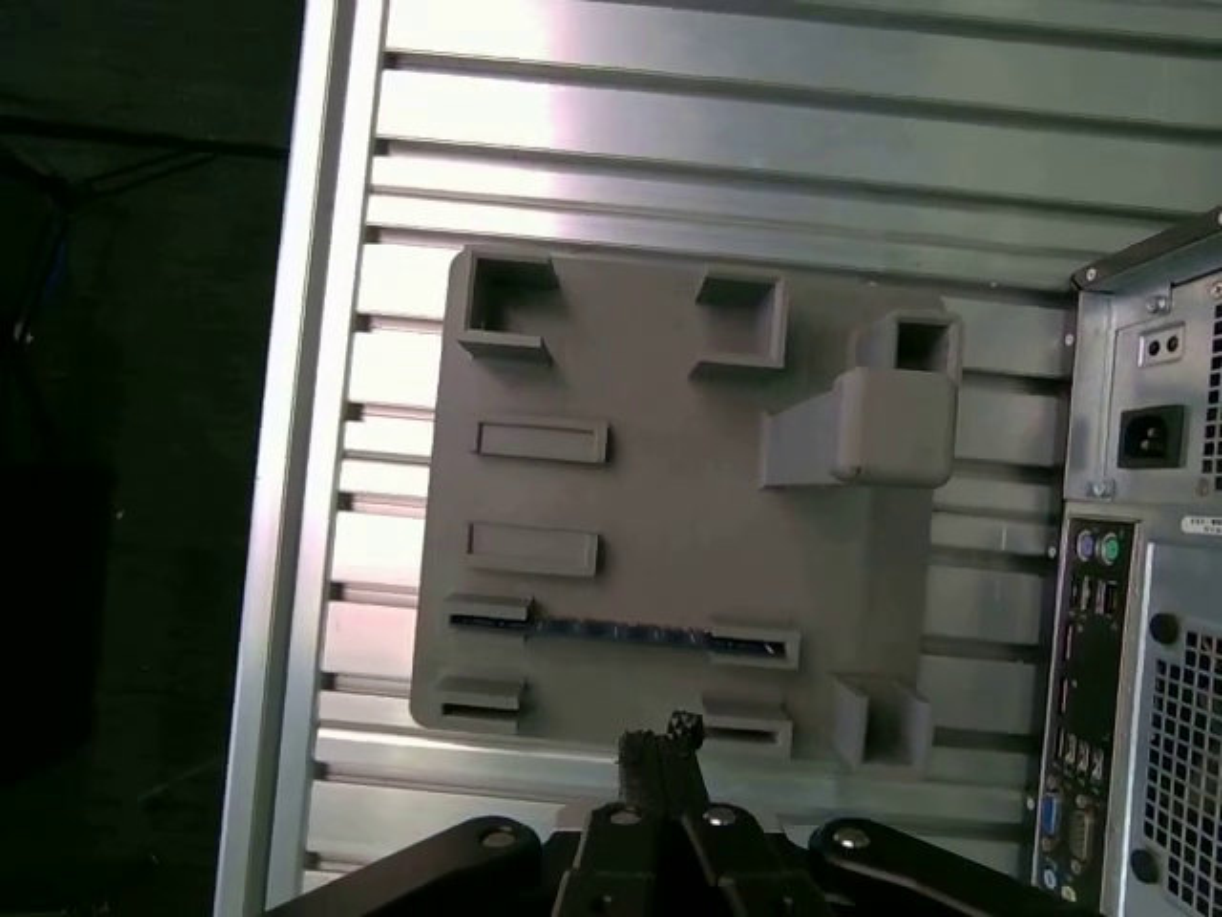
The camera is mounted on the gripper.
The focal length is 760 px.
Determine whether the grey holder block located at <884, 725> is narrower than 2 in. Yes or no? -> yes
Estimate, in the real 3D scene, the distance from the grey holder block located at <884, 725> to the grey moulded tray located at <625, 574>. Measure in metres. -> 0.122 m
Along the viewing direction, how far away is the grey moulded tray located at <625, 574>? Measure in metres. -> 0.326 m
